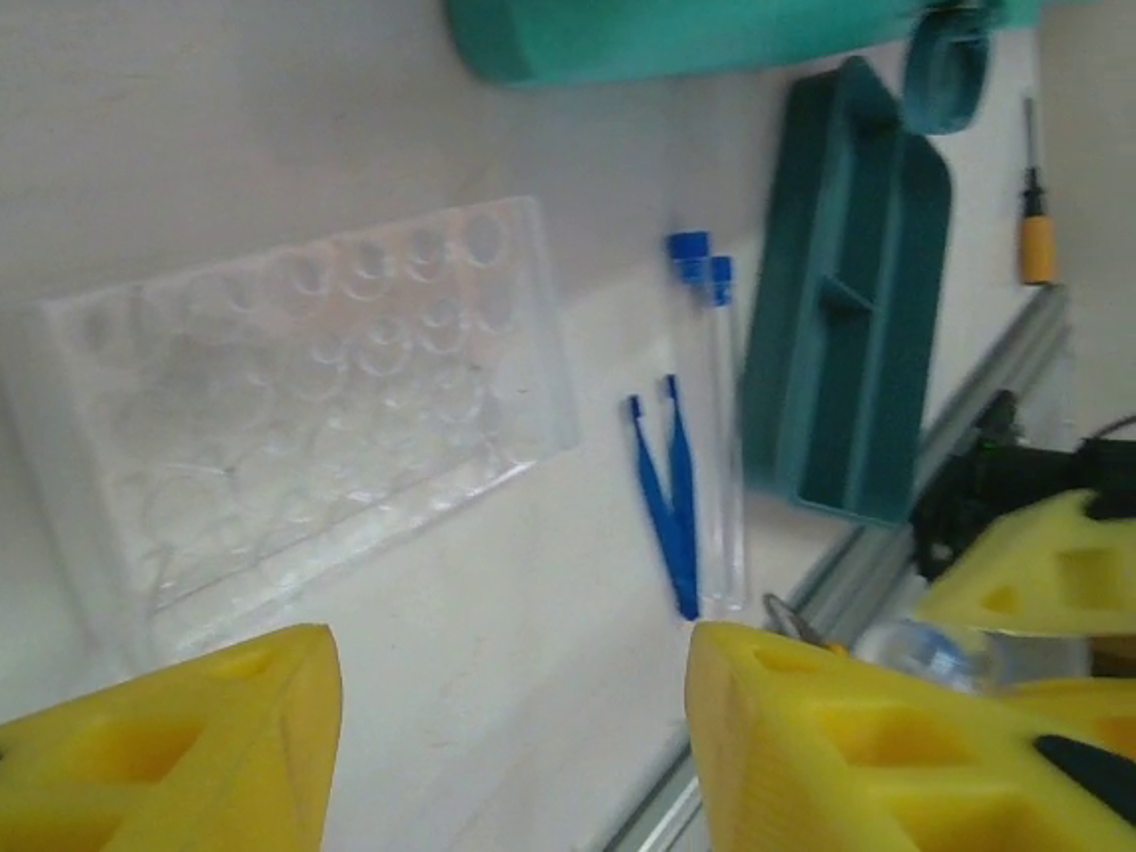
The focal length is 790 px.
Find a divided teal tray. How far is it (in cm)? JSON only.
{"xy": [860, 210], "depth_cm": 41.4}
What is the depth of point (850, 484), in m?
0.395
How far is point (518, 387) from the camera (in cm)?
26.4
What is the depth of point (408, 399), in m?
0.234
